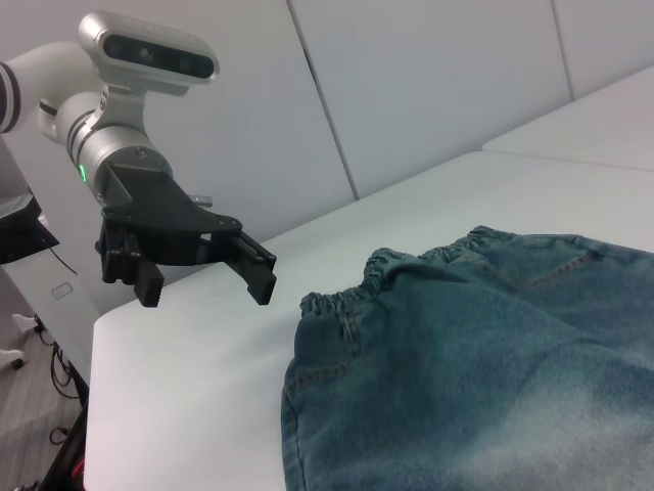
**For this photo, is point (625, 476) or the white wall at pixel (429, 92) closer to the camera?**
point (625, 476)

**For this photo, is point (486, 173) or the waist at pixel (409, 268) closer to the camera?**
the waist at pixel (409, 268)

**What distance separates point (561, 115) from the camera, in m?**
0.937 m

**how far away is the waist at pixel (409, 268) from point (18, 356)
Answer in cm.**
267.9 cm

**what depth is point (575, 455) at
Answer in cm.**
30.5 cm

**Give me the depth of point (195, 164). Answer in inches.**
31.8 in

